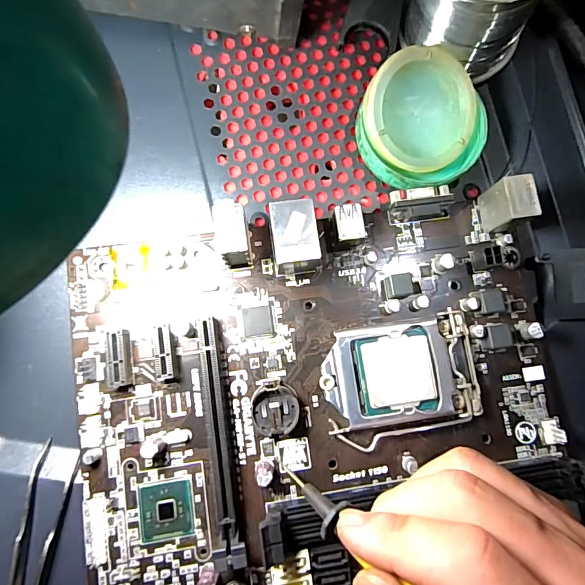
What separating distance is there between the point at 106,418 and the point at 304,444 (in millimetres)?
91

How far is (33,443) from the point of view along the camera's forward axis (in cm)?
20.0

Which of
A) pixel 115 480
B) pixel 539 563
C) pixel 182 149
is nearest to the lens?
pixel 539 563

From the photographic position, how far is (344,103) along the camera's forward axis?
0.226 m

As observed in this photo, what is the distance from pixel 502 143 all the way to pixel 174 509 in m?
0.246

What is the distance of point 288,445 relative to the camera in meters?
0.199

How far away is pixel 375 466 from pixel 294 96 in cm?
19.1

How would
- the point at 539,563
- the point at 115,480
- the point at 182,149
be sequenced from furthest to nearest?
the point at 182,149
the point at 115,480
the point at 539,563

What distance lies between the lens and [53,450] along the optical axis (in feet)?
0.658

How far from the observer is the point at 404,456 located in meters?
0.200

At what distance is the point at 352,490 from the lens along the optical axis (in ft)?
0.643

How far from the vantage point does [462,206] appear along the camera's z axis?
0.221 m

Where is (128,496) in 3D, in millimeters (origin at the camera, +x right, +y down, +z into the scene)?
(-72, 90, 192)

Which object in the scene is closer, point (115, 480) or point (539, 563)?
point (539, 563)

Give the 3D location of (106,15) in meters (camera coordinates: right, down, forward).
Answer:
(-0.091, -0.136, 0.207)

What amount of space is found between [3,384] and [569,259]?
11.10 inches

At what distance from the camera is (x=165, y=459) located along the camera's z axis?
0.194 meters

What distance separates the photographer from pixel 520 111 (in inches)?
8.78

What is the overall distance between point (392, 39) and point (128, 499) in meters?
0.259

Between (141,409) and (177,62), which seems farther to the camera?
(177,62)

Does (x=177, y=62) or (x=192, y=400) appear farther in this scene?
(x=177, y=62)

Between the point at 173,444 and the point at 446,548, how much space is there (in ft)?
0.396

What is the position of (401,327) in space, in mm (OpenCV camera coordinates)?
(53, 17, 205)
